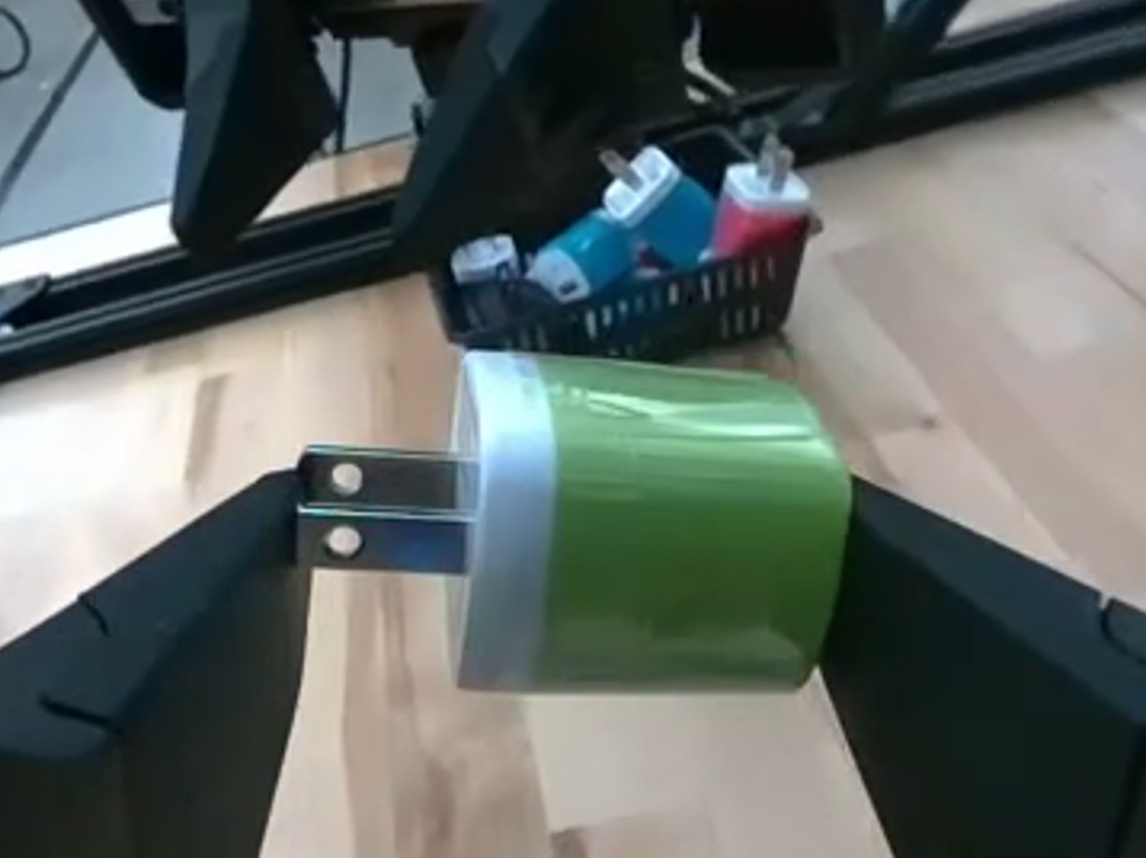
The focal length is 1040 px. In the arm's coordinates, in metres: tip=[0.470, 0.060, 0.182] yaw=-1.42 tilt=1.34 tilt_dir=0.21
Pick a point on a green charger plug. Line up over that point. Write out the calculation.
Green charger plug: pixel (670, 526)
Going straight down, the gripper lands at: (565, 507)
Error right in the image ~ 0.010 m
Error up in the image ~ -0.018 m
Image right, in the arm's axes = (cos(yaw), sin(yaw)) = (cos(-1.42), sin(-1.42)) = (0.150, -0.989)
Image up, in the arm's axes = (-sin(yaw), cos(yaw)) = (0.989, 0.150)
Move = error right * image right + error up * image up = 0.010 * (0.150, -0.989) + (-0.018) * (0.989, 0.150) = (-0.016, -0.013) m
Goal = tip + move = (0.470, 0.060) + (-0.016, -0.013) = (0.454, 0.047) m
Length of the move = sqrt((-0.016)**2 + (-0.013)**2) = 0.021 m
Lined up to begin with (within 0.02 m)? 0.021 >= 0.02, so no
